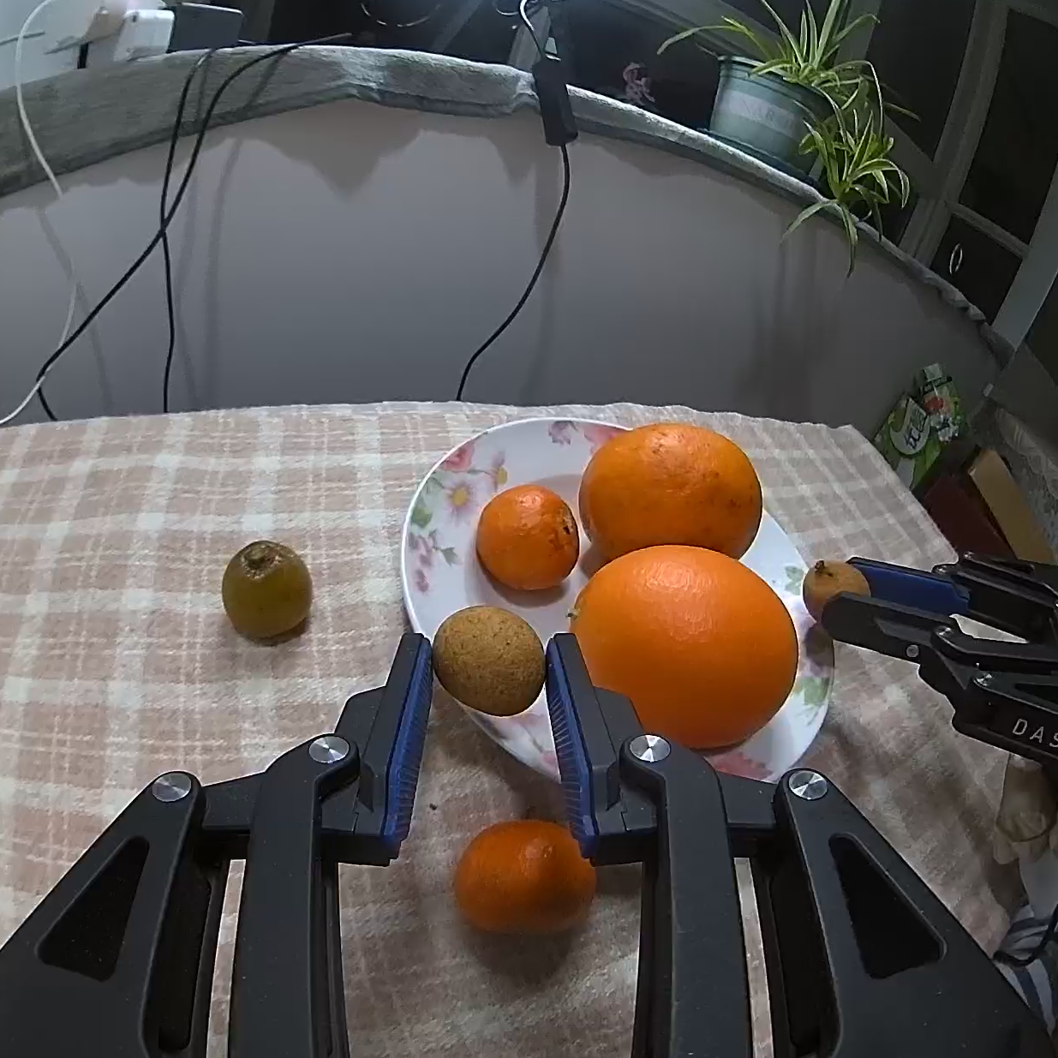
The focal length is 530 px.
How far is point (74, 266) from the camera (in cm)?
26.8
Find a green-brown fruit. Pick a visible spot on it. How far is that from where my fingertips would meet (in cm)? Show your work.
Where the fingertips would meet: pixel (488, 650), depth: about 13.1 cm
Green-brown fruit: pixel (487, 654), depth: about 11.1 cm
Ahead = object depth - fingertip depth = 11.1 - 13.1 = -2.0 cm
Right of the fingertips: about 0.0 cm
Down from the fingertips: about -0.4 cm
Distance = sqrt(ahead^2 + right^2 + down^2) = sqrt((-2.0)^2 + 0.0^2 + (-0.4)^2) = 2.0 cm
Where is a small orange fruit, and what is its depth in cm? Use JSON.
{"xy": [525, 878], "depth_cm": 10.5}
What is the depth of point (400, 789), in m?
0.074
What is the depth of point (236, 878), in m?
0.110
